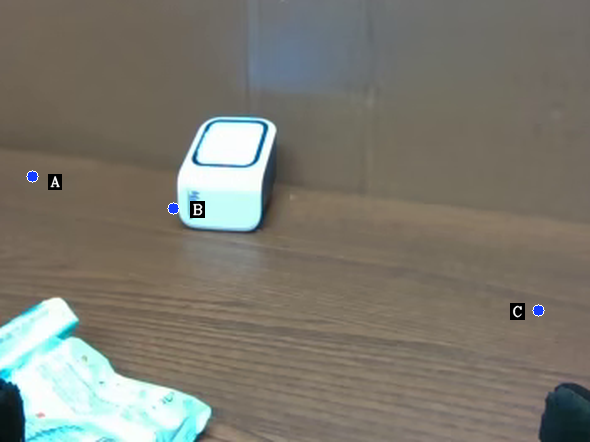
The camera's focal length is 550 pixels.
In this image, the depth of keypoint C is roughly 0.439 m.
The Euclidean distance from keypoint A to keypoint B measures 0.239 m.
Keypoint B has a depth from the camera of 0.626 m.
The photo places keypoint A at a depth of 0.723 m.
